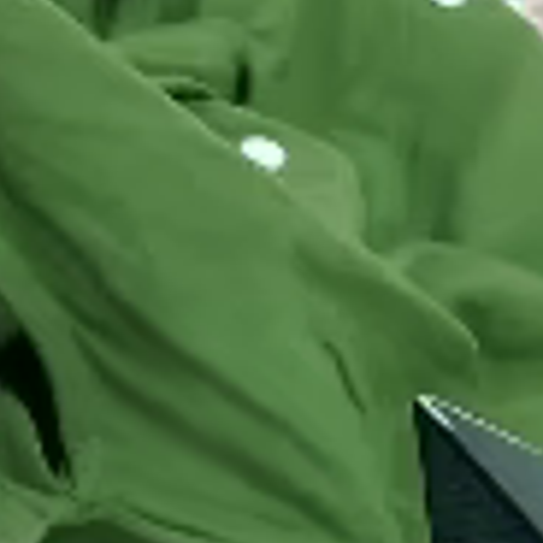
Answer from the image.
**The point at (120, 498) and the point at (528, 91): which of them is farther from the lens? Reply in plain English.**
The point at (528, 91) is further away.

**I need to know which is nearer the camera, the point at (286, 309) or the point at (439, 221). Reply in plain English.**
The point at (286, 309) is nearer the lens.

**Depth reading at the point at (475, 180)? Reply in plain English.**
Its depth is about 49.9 centimetres.

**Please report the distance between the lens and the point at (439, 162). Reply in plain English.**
The depth is 51.6 centimetres.

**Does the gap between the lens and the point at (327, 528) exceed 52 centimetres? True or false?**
false

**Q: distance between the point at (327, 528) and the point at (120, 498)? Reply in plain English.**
~5.8 centimetres

